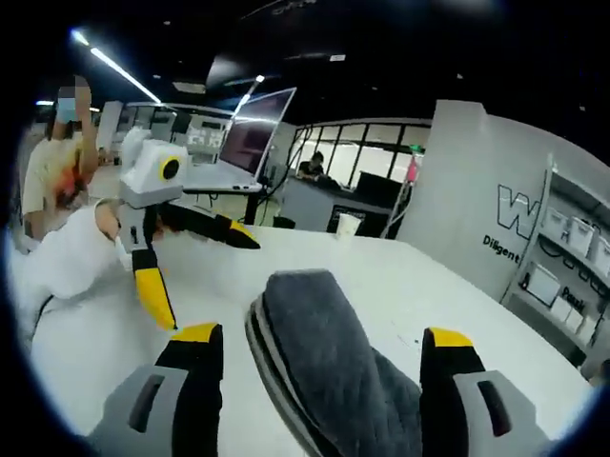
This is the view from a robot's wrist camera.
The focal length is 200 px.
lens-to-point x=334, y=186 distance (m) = 2.7
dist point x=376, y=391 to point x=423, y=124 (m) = 4.0
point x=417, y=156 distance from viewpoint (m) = 2.9
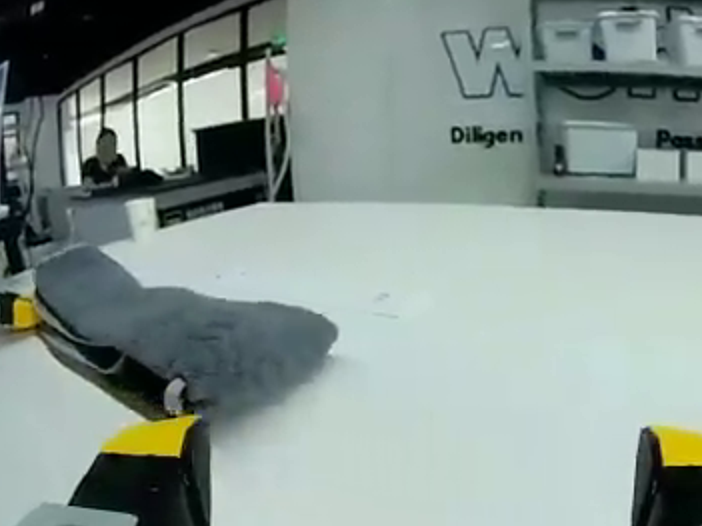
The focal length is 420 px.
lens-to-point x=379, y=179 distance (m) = 2.8
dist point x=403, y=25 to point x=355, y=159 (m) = 1.0
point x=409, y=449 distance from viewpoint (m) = 0.2
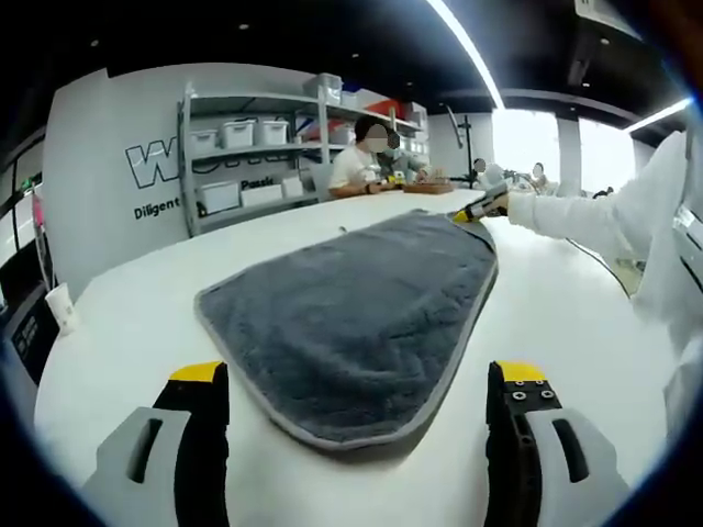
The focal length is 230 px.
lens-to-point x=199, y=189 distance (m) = 1.7
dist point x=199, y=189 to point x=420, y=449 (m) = 2.4
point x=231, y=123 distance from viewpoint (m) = 1.5
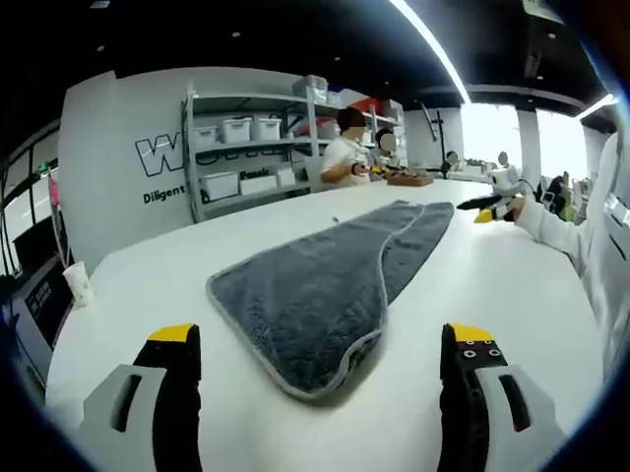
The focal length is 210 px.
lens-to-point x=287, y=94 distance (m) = 2.7
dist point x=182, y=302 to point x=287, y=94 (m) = 3.4
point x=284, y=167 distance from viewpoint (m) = 2.9
